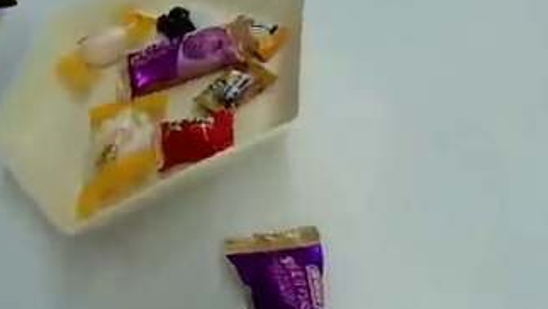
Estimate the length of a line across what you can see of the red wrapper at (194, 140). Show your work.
Physical size ≈ 3.7 cm
Endpoints: (162, 147), (234, 132)
Size in the image = √((234 − 162)² + (147 − 132)²) = 74 px
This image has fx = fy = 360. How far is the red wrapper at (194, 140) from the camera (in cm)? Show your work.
Depth = focal length × physical size / size in the image = 360 × 3.7 / 74 = 18.0 cm
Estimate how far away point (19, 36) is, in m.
0.269
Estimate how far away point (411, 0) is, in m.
0.252
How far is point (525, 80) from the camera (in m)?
0.211
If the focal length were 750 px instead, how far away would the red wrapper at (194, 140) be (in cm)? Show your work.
Depth = focal length × physical size / size in the image = 750 × 3.7 / 74 = 37.5 cm
